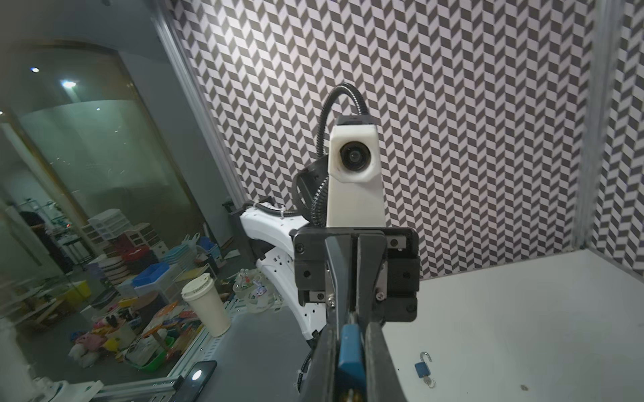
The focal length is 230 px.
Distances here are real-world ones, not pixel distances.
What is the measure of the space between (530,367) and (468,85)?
616 millimetres

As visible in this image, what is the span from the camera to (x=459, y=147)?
632 millimetres

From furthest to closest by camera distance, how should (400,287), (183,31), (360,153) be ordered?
(183,31)
(400,287)
(360,153)

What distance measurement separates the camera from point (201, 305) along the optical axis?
0.691 meters

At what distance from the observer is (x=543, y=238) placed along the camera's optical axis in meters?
0.707

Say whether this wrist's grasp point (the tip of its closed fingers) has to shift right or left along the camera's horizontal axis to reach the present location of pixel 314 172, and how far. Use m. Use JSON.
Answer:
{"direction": "left", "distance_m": 0.032}

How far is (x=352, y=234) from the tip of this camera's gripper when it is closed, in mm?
70

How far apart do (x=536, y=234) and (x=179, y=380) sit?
1.116 meters

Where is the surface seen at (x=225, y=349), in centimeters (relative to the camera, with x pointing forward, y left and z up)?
(67.6, 36.5, -38.7)

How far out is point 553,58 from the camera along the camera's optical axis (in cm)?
54.5

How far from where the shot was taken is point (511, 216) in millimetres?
692

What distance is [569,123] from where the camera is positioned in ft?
1.933

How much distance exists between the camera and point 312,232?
0.165 metres

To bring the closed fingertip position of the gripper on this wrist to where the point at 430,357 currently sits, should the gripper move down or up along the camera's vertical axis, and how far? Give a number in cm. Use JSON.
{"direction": "down", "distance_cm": 25.7}

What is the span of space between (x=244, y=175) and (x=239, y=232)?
0.291 metres

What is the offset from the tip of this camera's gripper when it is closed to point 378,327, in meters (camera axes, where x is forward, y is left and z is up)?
(0.001, -0.015, 0.005)

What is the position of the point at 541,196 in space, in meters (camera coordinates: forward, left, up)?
(0.663, -0.575, 0.050)

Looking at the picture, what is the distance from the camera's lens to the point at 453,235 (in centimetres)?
72.5

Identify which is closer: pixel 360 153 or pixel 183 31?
pixel 360 153

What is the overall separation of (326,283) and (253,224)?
0.990 feet

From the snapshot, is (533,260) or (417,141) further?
(533,260)

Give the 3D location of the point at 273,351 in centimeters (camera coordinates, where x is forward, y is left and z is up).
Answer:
(62.6, 20.5, -36.5)

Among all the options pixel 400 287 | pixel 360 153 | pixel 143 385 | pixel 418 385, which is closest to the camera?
pixel 360 153

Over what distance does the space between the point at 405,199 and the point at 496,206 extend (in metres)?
0.274

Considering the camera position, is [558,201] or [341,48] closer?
[341,48]

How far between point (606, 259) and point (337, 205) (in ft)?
2.845

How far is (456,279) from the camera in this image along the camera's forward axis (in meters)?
0.706
